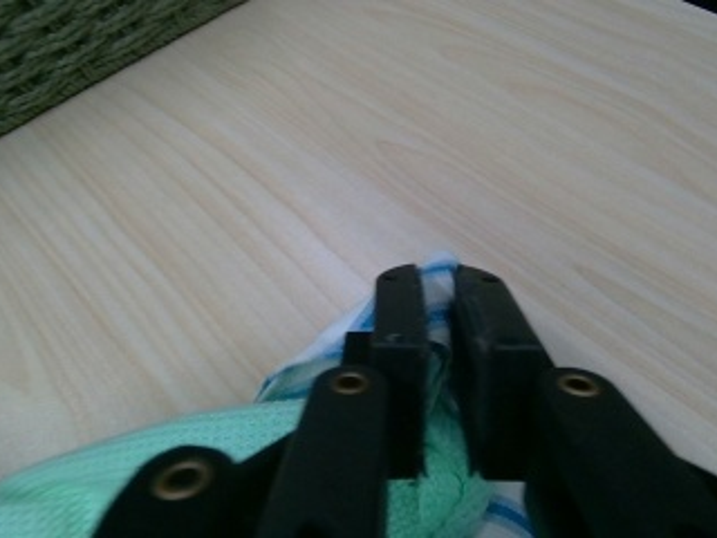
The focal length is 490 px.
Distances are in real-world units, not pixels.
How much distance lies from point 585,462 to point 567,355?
117mm

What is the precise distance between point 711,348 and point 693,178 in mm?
75

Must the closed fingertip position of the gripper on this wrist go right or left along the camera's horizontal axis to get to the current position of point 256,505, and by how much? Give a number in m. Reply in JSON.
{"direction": "left", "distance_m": 0.028}

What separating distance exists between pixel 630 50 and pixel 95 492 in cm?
27.9

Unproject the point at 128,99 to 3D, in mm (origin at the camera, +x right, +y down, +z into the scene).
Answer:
(-113, -83, 246)

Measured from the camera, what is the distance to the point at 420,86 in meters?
0.23

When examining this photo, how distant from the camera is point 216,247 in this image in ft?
0.64

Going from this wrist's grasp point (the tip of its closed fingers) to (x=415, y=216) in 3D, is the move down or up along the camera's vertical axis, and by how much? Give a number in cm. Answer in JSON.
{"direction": "up", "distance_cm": 2.8}

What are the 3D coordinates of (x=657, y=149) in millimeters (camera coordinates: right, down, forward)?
(127, -51, 199)

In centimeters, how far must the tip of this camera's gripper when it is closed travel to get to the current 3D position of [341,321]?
6.1

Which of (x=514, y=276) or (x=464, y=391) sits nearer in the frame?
(x=464, y=391)

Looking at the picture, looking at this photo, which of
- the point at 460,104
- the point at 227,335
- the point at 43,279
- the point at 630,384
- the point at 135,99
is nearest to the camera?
the point at 630,384

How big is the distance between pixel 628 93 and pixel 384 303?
197 millimetres

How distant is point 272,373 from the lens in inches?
6.53

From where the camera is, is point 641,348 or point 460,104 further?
point 460,104

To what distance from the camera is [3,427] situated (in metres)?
0.17

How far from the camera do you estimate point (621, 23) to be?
0.24 m

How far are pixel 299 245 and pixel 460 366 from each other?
119mm

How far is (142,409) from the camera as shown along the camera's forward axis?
16.7cm

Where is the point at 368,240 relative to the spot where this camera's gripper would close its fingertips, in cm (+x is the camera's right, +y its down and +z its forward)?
(-1.1, -1.7, 7.9)

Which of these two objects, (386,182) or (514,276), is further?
(386,182)

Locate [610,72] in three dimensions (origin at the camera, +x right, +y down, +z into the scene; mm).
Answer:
(120, -94, 225)

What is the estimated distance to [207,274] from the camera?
0.19 metres

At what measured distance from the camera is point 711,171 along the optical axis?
191 millimetres

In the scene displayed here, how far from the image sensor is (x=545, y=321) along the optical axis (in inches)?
6.57

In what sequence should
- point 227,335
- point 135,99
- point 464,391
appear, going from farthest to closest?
1. point 135,99
2. point 227,335
3. point 464,391

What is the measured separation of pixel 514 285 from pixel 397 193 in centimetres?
6.1
